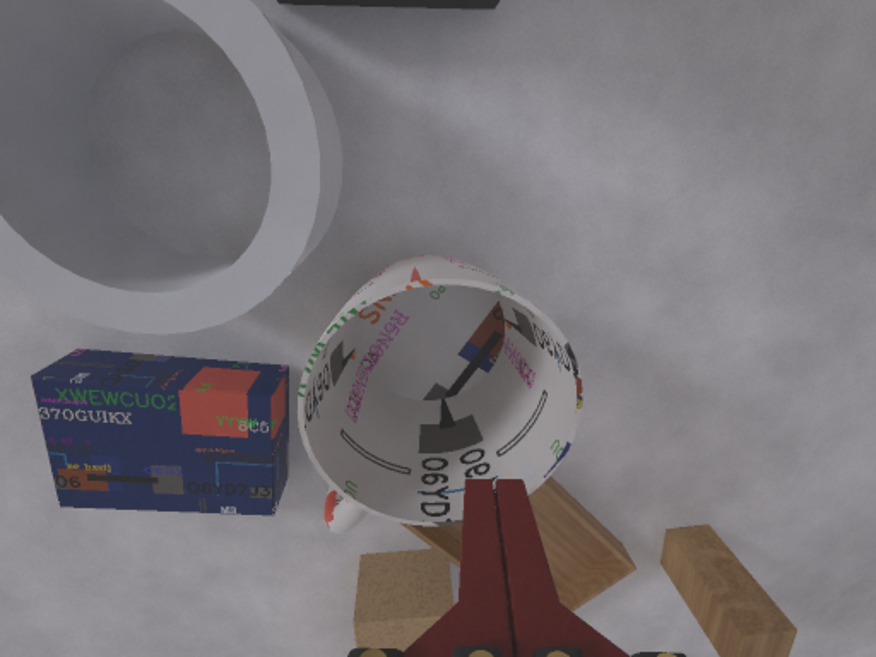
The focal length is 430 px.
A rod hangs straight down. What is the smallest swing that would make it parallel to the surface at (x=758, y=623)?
0°
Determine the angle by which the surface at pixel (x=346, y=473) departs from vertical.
3°
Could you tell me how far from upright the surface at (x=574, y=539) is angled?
90°
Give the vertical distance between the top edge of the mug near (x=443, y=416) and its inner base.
2.6 in
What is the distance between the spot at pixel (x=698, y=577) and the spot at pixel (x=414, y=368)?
7.0 in
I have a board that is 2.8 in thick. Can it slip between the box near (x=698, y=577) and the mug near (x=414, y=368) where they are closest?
Yes
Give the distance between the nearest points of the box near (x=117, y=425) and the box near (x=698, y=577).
8.1 in
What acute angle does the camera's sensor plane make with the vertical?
68°
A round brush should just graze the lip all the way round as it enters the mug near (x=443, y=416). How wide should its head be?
3.2 in
